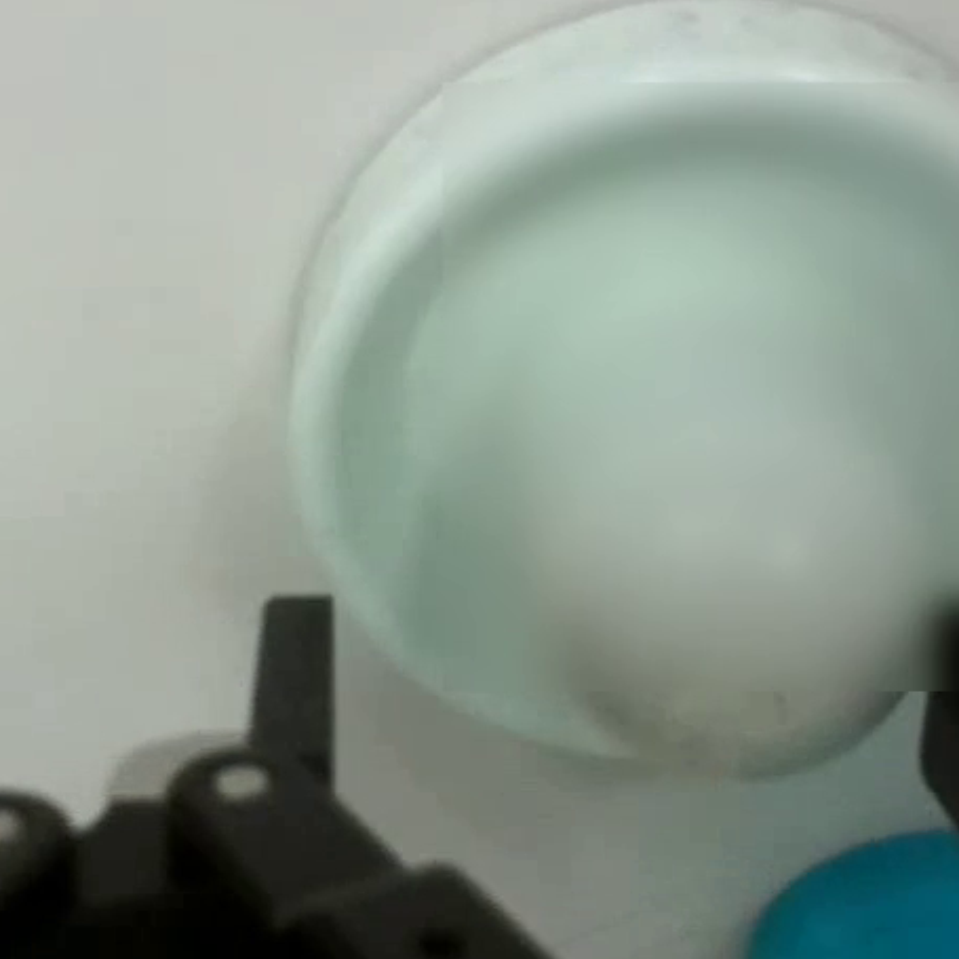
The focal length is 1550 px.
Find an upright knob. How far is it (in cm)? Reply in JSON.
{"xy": [742, 593], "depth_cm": 15.9}
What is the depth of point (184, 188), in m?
0.199
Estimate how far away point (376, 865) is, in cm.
11.0
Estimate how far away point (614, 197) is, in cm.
19.2
